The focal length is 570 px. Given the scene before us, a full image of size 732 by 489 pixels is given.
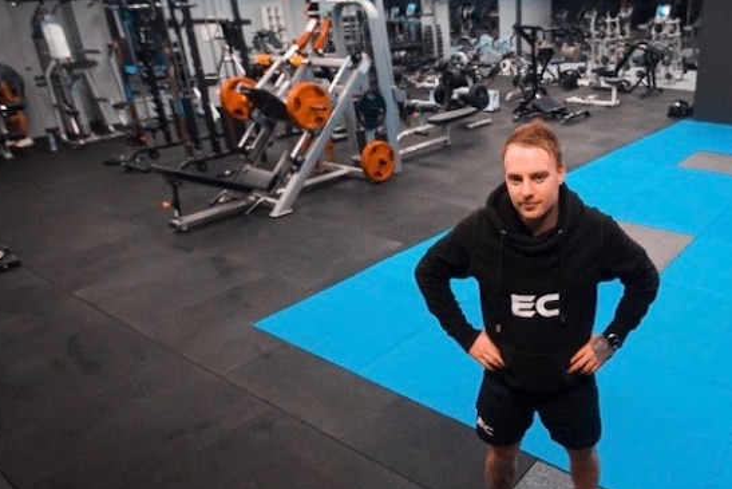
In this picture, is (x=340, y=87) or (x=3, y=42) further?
(x=3, y=42)

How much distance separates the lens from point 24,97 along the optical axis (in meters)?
9.83

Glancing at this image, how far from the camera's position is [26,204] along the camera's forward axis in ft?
22.2

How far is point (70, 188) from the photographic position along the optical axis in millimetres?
7309

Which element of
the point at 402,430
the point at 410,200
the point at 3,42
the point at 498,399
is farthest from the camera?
the point at 3,42

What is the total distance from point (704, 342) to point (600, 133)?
18.4ft

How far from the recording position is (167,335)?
3726 millimetres

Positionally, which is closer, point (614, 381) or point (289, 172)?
point (614, 381)

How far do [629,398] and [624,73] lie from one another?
36.4 ft

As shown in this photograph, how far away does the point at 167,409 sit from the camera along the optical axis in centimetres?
301

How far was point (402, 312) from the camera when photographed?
3.74 metres

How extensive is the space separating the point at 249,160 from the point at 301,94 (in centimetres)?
104

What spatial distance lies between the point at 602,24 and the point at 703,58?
9262mm

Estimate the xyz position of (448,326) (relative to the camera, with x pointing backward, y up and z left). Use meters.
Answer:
(-1.74, -0.25, -0.26)

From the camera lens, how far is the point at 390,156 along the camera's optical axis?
6585 millimetres

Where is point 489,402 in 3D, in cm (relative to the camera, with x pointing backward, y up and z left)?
(-173, -49, -38)

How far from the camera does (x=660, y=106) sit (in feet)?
31.9

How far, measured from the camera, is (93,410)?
306 centimetres

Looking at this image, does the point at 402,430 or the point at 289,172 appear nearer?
the point at 402,430

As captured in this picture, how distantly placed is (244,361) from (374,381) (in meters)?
0.81

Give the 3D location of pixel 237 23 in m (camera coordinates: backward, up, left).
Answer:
(-7.45, 2.83, 1.63)

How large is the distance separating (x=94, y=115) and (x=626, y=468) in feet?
35.4

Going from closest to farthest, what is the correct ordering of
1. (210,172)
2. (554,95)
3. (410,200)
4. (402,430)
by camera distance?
(402,430) → (410,200) → (210,172) → (554,95)
